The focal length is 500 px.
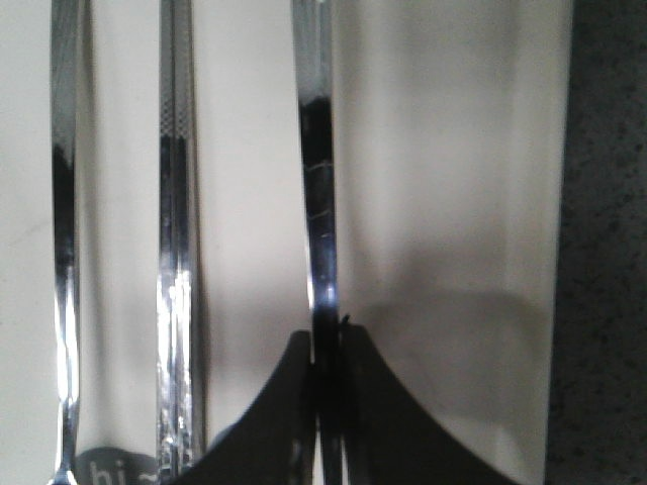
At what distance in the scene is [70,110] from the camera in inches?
5.55

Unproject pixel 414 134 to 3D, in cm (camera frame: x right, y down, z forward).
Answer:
(2.4, -2.4, 12.7)

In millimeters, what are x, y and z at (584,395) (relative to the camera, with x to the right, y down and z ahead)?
(66, 41, 125)

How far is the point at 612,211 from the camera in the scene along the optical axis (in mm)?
121

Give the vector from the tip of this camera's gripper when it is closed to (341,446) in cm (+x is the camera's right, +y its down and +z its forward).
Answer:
(0.2, 2.0, 0.3)

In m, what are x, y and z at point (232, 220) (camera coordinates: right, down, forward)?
(-0.024, -0.003, 0.137)

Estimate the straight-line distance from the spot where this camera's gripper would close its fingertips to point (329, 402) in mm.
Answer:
9

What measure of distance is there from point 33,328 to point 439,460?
0.130m

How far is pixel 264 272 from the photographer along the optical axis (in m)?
0.136

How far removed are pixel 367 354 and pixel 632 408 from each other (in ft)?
0.243

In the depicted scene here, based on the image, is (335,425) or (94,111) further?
(94,111)

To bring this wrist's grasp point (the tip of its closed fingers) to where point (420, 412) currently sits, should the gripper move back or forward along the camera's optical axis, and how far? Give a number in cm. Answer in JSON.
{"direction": "back", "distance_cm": 3.8}

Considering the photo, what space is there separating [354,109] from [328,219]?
30 millimetres

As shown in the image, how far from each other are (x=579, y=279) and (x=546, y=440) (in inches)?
1.64

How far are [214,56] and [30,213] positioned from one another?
0.071m

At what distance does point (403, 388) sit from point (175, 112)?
0.094 meters

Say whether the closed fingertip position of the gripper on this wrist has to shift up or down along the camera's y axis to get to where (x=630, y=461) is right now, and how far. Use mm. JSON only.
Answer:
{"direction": "down", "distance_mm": 25}

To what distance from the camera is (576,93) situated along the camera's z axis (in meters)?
0.121

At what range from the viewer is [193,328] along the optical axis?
0.459ft

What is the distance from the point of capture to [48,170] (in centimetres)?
14.4

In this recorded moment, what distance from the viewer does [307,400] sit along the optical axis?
83mm

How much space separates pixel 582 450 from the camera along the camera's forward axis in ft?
0.413

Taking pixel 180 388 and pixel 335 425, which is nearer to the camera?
pixel 335 425

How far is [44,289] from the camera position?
0.483 ft
